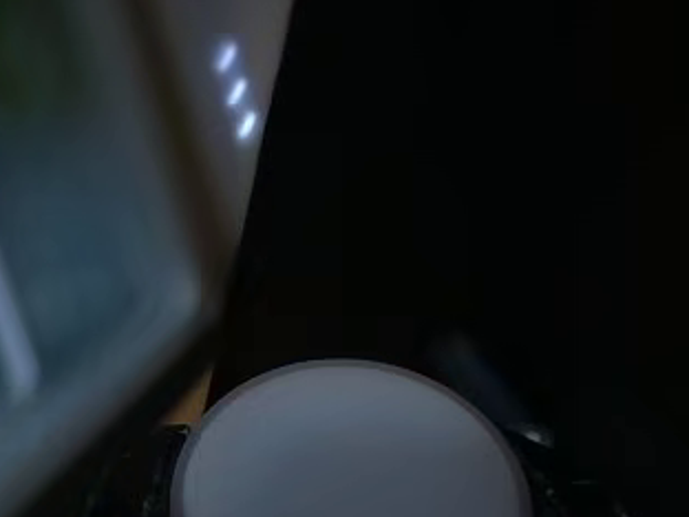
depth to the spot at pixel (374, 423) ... 0.09 meters
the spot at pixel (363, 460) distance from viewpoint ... 0.09 meters
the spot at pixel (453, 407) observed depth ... 0.09 meters
